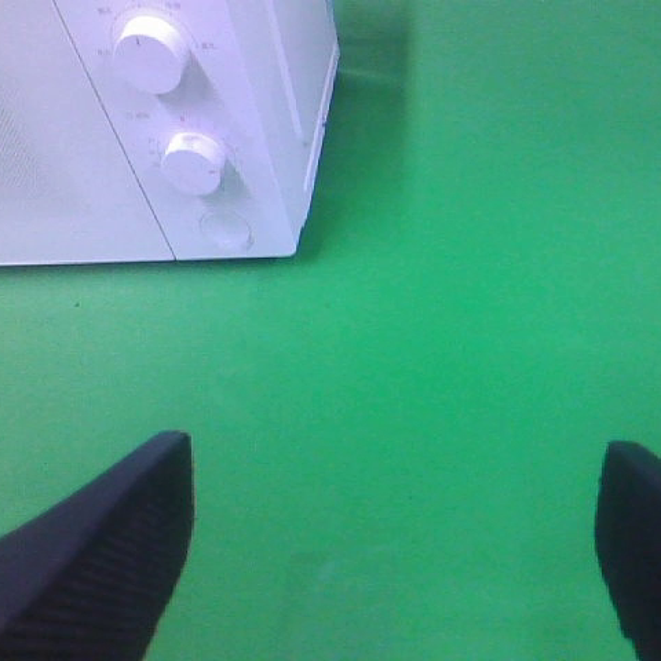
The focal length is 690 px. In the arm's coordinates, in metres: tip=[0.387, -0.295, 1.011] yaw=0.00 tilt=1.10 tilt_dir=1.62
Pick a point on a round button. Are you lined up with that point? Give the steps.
Round button: pixel (150, 54)
Going straight down, the gripper lands: below the picture
Error right in the picture ~ -0.135 m
Error up in the picture ~ 0.288 m
Picture right, in the arm's axes = (cos(yaw), sin(yaw)) = (cos(0.00), sin(0.00)) = (1.000, 0.000)
Picture up, in the arm's axes = (-sin(yaw), cos(yaw)) = (0.000, 1.000)
Move = error right * picture right + error up * picture up = -0.135 * (1.000, 0.000) + 0.288 * (0.000, 1.000) = (-0.135, 0.288) m
Target = tip + move = (0.387, -0.295) + (-0.135, 0.288) = (0.252, -0.007) m
Length of the move = sqrt((-0.135)**2 + 0.288**2) = 0.318 m
Lined up (within 0.02 m)? 0.318 >= 0.02, so no
